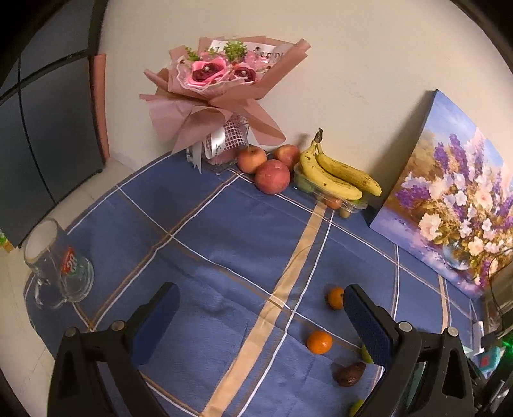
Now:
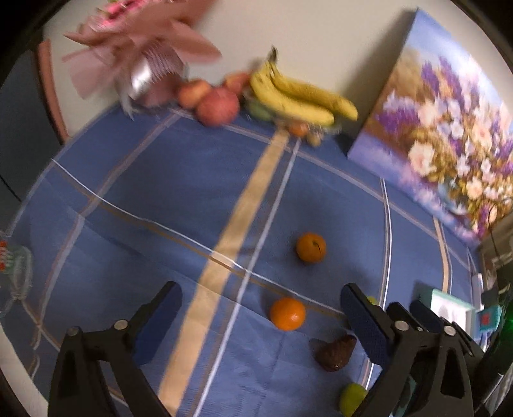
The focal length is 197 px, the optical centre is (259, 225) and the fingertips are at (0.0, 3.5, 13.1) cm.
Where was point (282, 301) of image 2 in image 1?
[316, 333]
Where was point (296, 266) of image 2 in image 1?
[326, 311]
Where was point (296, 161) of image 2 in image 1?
[331, 230]
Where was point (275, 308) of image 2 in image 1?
[311, 337]
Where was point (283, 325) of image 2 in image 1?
[315, 348]
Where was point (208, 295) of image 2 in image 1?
[265, 325]
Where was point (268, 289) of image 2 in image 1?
[306, 325]
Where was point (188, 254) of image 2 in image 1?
[252, 295]
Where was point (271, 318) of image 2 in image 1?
[307, 344]
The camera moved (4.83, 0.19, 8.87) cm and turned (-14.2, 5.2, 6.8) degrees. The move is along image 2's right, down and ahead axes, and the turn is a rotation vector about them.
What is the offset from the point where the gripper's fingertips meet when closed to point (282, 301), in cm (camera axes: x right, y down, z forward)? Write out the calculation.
Match in image 1: (316, 333)
Lens distortion: too large to triangulate
Depth by eye ≈ 18.1 cm
Right of the camera ≈ 2.2 cm
Down from the camera ≈ 7.5 cm
Offset = (right, down, depth) − fingertips = (2.2, 7.5, 18.1) − (0.0, 3.5, 13.1) = (2.2, 4.0, 5.0) cm
Between the fingers? no
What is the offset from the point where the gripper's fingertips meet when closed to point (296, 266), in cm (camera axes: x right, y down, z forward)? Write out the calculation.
Match in image 1: (326, 311)
Lens distortion: too large to triangulate
Depth by eye ≈ 22.5 cm
Right of the camera ≈ 4.4 cm
Down from the camera ≈ 4.8 cm
Offset = (right, down, depth) − fingertips = (4.4, 4.8, 22.5) − (0.0, 3.5, 13.1) = (4.4, 1.3, 9.4) cm
Between the fingers? no
